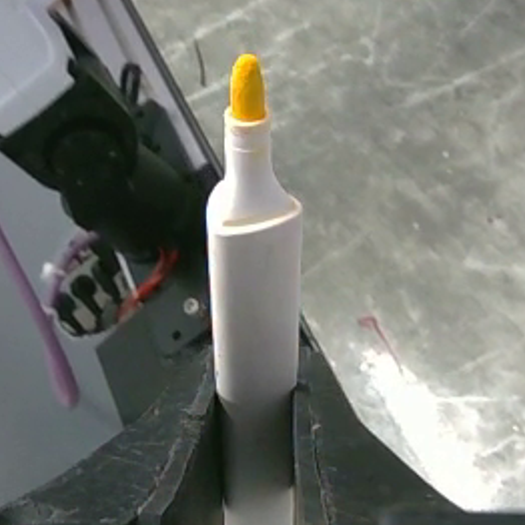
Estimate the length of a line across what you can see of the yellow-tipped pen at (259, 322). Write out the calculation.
Real size ≈ 1.2 cm
Endpoints: (213, 322), (297, 322)
Apparent size = 297 - 213 = 84 px
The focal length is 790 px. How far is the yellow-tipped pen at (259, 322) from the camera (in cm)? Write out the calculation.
Distance from the camera = focal length · real size / apparent size = 790 · 1.2 / 84 = 11.3 cm
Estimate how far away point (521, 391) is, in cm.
36.8
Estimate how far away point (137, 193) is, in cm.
46.1
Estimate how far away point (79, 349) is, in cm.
52.4
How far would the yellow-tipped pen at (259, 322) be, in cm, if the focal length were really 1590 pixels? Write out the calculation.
Distance from the camera = focal length · real size / apparent size = 1590 · 1.2 / 84 = 22.7 cm
